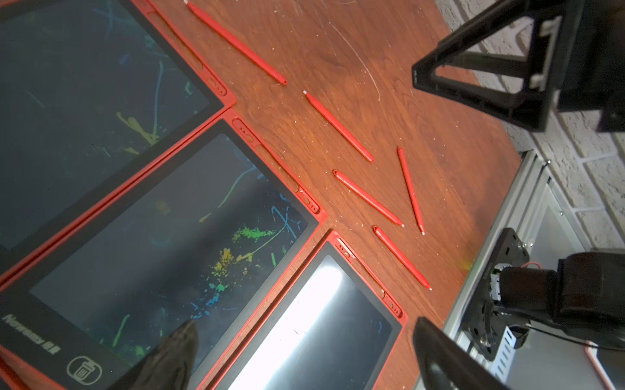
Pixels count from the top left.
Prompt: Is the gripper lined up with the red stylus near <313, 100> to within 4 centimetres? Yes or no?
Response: No

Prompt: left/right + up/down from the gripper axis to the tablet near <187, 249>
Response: Move 10.1 centimetres to the left and 2.9 centimetres down.

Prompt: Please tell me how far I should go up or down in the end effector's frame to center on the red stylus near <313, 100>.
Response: The gripper should go 7.0 centimetres up.

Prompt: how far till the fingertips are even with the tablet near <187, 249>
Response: Something like 8.3 centimetres.

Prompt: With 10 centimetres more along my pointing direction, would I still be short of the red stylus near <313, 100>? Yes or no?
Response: Yes

